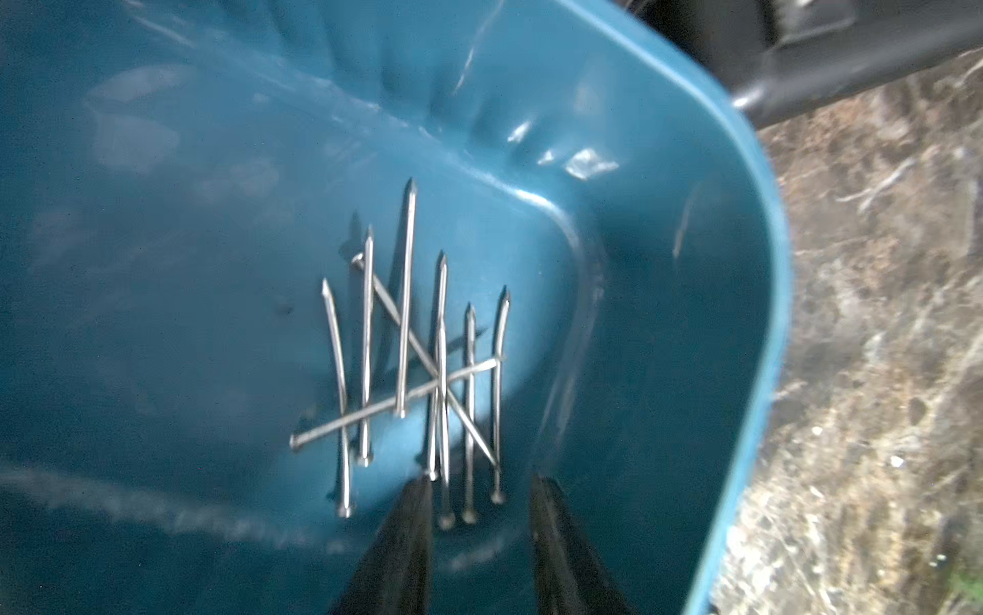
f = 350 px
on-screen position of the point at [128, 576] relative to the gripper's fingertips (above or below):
below
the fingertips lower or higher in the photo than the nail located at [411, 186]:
lower
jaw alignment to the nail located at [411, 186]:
left by 1.0 in and up by 2.6 in
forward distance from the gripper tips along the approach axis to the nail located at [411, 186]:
2.5 in
